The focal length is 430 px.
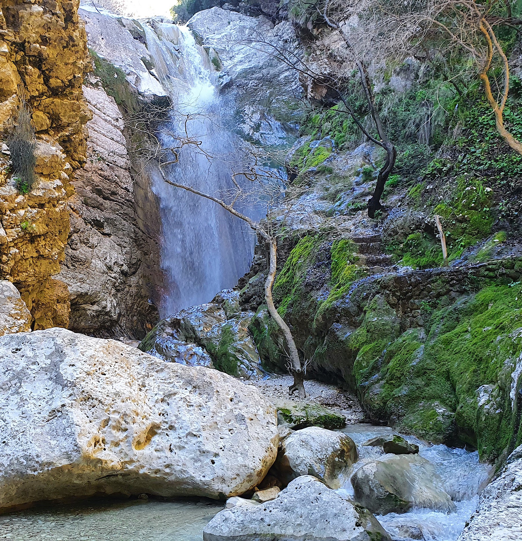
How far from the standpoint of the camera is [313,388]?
8.36m

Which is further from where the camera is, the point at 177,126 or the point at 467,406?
the point at 177,126

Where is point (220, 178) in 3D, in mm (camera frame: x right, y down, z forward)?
(-1642, -3765, 17688)

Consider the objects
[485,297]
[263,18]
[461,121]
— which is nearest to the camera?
[485,297]

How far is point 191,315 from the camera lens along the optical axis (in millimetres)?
11711

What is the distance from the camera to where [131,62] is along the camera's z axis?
19.6m

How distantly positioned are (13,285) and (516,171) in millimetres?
8668

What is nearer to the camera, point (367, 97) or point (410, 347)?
point (410, 347)

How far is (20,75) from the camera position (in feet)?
27.4

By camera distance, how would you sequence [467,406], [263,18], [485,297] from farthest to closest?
[263,18] > [485,297] > [467,406]

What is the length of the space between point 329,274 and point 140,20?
67.7ft

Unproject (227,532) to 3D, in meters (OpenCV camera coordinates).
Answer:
(-0.24, 1.85, 3.05)

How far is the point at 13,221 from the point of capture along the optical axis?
25.0 ft

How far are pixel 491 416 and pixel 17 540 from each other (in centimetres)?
411

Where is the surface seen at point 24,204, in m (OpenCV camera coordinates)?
(-4.32, -1.21, 7.87)

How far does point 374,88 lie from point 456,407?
11457 millimetres

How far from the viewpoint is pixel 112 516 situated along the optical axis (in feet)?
11.5

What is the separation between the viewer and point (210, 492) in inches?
151

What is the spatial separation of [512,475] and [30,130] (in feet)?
29.9

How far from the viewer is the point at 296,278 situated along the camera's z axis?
10438 mm

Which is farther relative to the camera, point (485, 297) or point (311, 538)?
point (485, 297)

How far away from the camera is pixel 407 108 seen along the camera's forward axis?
1233 centimetres

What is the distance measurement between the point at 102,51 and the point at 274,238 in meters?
14.9
